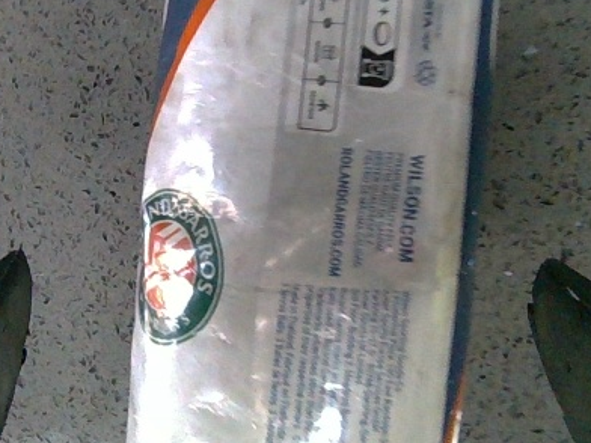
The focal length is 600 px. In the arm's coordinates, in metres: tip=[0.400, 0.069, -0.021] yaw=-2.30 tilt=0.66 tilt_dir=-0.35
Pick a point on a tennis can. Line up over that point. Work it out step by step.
Tennis can: pixel (341, 148)
Spot straight below the gripper: (267, 272)
Error right in the picture ~ 0.012 m
Error up in the picture ~ 0.021 m
Picture right, in the arm's axes = (cos(yaw), sin(yaw)) = (cos(-2.30), sin(-2.30)) = (-0.666, -0.746)
Picture up, in the arm's axes = (-sin(yaw), cos(yaw)) = (0.746, -0.666)
Move = error right * picture right + error up * picture up = 0.012 * (-0.666, -0.746) + 0.021 * (0.746, -0.666) = (0.008, -0.023) m
New position = tip + move = (0.400, 0.069) + (0.008, -0.023) = (0.408, 0.046) m
Distance to move = sqrt(0.008**2 + (-0.023)**2) = 0.024 m
Lined up to begin with (within 0.02 m)? 0.024 >= 0.02, so no
